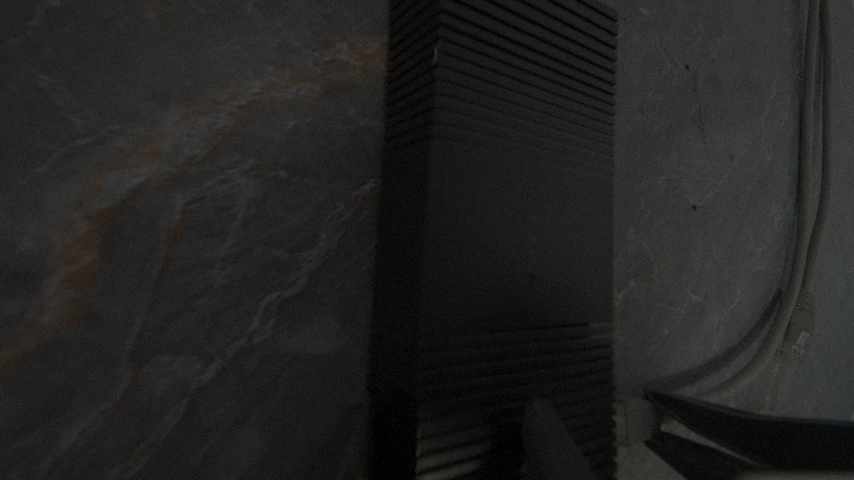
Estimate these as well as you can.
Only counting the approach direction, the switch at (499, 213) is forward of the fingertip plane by 1 inch.
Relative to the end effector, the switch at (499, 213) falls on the right.
